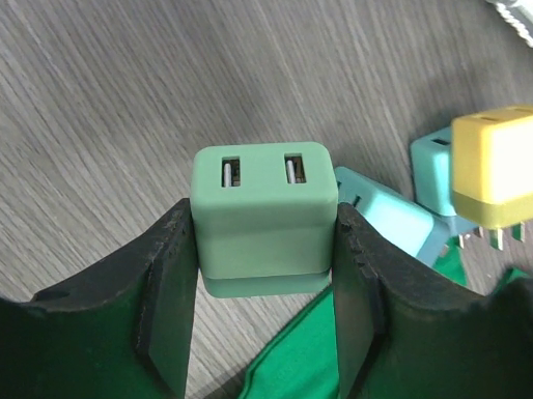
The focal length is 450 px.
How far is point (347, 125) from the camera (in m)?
0.204
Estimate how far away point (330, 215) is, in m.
0.120
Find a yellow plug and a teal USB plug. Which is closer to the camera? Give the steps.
Yellow plug: at (509, 139), depth ≈ 17.1 cm
Teal USB plug: at (261, 186), depth ≈ 11.9 cm
Depths: 11.9 < 17.1
Answer: teal USB plug
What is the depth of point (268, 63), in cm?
18.4
